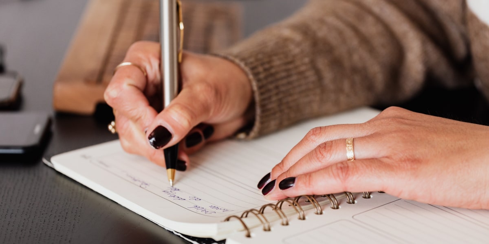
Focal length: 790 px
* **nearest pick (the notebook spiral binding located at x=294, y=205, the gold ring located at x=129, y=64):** the notebook spiral binding
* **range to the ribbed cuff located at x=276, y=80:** 0.563 m
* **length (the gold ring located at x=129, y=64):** 0.020 m
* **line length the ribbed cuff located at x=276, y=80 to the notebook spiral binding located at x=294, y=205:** 0.157 m
